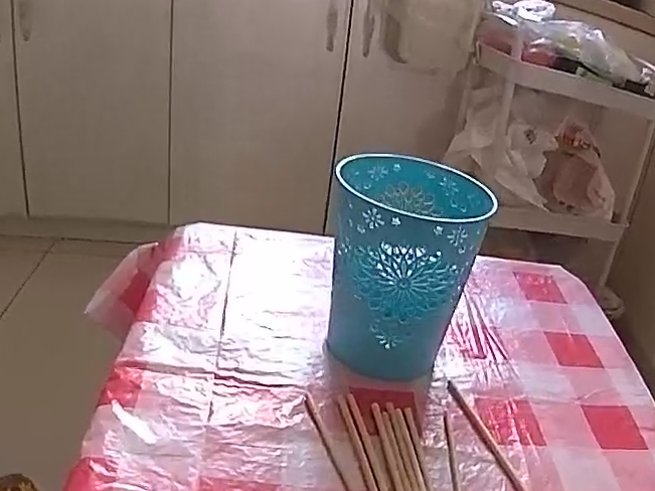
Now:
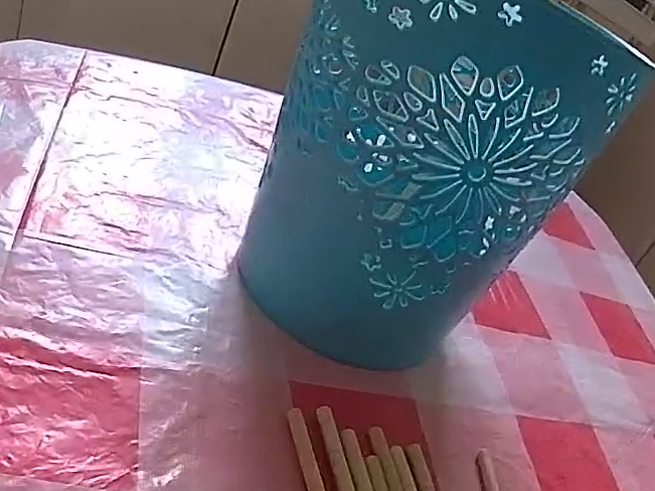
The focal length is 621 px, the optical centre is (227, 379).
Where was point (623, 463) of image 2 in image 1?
[548, 418]
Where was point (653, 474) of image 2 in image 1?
[574, 424]
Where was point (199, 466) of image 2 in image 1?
[308, 417]
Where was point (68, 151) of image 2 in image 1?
[237, 291]
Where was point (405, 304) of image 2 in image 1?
[393, 346]
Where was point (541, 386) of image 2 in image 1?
[495, 383]
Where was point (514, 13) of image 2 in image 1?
[397, 221]
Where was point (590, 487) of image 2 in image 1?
[519, 429]
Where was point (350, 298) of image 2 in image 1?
[371, 346]
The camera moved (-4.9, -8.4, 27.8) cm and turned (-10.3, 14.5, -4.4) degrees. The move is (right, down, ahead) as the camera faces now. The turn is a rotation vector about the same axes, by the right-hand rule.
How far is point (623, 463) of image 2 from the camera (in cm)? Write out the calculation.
Same point in image 1: (548, 418)
Lens distortion: too large to triangulate
Estimated depth ≈ 26.1 cm
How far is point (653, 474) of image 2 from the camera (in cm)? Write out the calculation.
Same point in image 1: (574, 424)
Lens distortion: too large to triangulate
Estimated depth ≈ 26.3 cm
